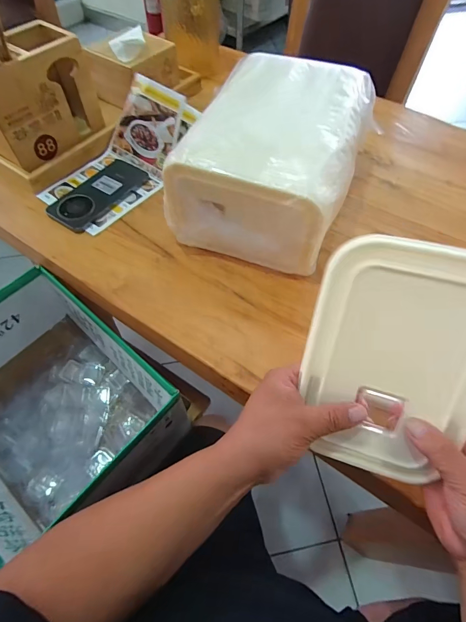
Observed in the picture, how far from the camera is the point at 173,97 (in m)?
0.522

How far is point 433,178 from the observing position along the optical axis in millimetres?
591

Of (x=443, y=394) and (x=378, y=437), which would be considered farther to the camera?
(x=378, y=437)

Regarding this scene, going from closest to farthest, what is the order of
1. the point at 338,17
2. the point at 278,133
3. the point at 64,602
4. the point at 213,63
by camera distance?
the point at 64,602 → the point at 278,133 → the point at 213,63 → the point at 338,17

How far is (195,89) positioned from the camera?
2.389 ft

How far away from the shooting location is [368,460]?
307mm

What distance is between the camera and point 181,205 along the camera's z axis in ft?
1.448

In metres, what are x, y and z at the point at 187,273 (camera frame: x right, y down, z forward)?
(-0.063, -0.052, 0.479)

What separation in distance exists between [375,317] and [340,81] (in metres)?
0.402

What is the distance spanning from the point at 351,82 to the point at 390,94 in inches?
29.27

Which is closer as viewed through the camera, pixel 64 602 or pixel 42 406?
pixel 64 602

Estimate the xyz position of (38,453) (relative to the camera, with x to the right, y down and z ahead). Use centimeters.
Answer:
(-31.6, 23.1, 56.4)

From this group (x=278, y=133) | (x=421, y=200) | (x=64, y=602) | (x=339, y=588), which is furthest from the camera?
(x=339, y=588)

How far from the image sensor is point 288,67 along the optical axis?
1.671ft

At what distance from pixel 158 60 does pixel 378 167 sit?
0.444 metres

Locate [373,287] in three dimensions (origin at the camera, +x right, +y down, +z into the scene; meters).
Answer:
(0.104, -0.017, 0.258)

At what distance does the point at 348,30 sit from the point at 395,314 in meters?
1.178

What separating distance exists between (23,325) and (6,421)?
0.527ft

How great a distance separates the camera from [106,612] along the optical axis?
249 millimetres

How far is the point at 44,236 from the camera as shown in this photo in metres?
0.507

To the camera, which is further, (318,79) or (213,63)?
(213,63)

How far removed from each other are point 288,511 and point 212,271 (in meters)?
0.830

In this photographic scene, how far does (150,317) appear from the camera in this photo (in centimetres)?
43.8
